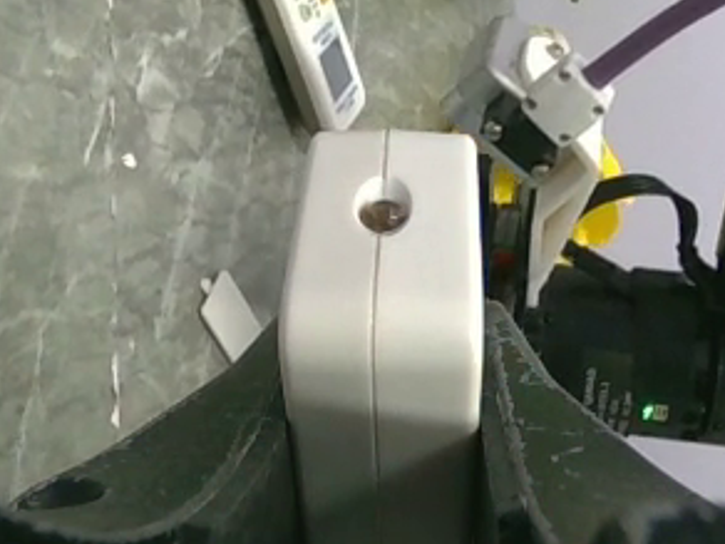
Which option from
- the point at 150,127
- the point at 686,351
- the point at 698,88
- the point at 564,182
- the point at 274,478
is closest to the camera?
the point at 274,478

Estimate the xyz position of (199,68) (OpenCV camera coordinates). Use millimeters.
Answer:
(-63, -80, 380)

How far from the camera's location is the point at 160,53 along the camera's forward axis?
35.6 centimetres

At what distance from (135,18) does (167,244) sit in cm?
8.1

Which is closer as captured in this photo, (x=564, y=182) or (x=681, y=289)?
(x=564, y=182)

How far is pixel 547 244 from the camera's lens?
0.296 meters

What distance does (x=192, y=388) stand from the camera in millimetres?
349

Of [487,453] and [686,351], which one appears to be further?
[686,351]

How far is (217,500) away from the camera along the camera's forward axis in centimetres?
7.7

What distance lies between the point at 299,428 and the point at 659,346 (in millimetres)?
243

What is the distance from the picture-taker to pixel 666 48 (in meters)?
0.885

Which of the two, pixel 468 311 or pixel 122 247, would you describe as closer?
pixel 468 311

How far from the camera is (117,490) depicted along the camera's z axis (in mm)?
81

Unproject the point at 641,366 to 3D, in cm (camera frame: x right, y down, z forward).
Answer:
(9.2, 3.1, 31.8)

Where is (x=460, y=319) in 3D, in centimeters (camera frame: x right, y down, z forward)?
(0.9, 0.4, 9.1)

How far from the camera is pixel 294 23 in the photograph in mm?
412

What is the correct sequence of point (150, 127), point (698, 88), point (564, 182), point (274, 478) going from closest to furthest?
point (274, 478) < point (564, 182) < point (150, 127) < point (698, 88)

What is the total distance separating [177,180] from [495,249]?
4.80 inches

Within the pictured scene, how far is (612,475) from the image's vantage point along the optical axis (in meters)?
0.082

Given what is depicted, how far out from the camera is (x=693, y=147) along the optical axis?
86.5 centimetres

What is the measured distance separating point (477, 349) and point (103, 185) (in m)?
0.248

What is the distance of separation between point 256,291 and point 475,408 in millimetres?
309

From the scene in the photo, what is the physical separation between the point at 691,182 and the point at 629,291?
1.906ft
